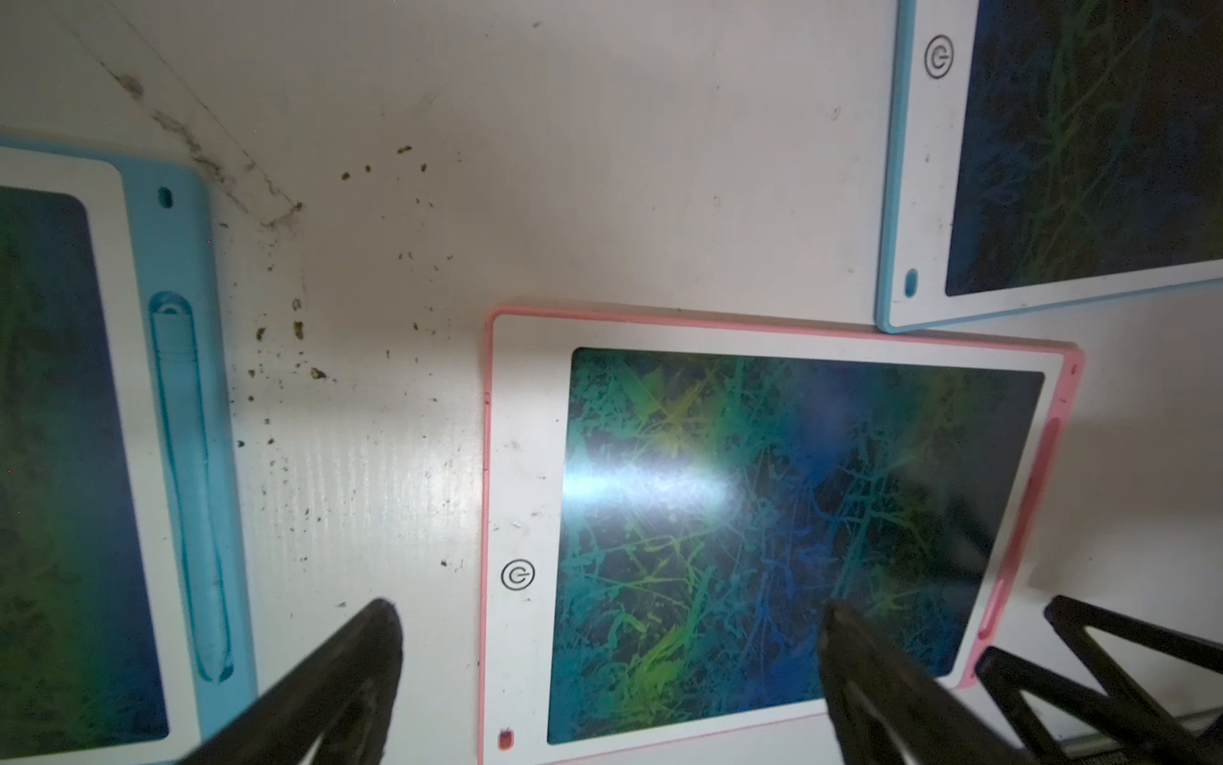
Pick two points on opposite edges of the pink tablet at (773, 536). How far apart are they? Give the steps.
True size ≈ 19.5 cm
Edge pixels: (762, 723), (787, 327)
Apparent size = √((787 - 762)² + (723 - 327)²) = 397 px
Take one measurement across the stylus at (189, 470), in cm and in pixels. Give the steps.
True size ≈ 12.8 cm
Edge pixels: (169, 291), (213, 681)
Apparent size = √((213 - 169)² + (681 - 291)²) = 392 px
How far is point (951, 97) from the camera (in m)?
0.166
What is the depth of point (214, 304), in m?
0.125
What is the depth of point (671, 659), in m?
0.199
